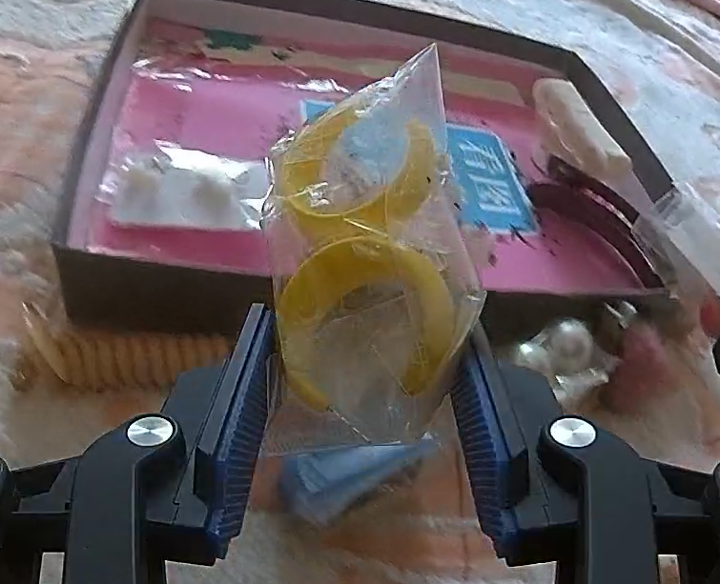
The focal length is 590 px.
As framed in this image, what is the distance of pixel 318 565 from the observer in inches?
6.38

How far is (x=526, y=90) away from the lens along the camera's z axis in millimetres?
385

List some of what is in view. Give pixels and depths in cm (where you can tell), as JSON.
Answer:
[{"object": "tan coiled hair tie", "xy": [112, 361]}, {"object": "dark shallow box", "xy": [159, 309], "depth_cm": 18.5}, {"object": "dark red band", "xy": [598, 209]}, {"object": "cream hair clip", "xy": [579, 128], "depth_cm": 30.7}]

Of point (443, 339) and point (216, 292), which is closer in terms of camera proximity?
point (443, 339)

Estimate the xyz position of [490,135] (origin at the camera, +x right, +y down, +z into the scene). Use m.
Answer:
(0.078, -0.091, 0.335)

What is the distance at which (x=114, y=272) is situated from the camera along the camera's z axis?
171mm

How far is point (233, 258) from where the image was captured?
22.3 centimetres

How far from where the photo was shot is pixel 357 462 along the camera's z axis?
0.157 meters

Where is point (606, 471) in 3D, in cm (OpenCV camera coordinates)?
(3.3, 2.6, 7.3)

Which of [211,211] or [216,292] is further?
[211,211]

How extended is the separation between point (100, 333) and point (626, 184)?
0.301 m

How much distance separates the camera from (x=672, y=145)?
42.2 centimetres

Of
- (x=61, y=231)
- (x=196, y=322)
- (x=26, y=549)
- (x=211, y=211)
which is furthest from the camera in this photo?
(x=211, y=211)

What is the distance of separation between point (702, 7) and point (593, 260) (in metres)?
0.854

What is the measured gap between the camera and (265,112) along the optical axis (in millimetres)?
286

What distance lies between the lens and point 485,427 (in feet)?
0.286

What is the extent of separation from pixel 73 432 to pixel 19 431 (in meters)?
0.018

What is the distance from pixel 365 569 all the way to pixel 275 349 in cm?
9.3
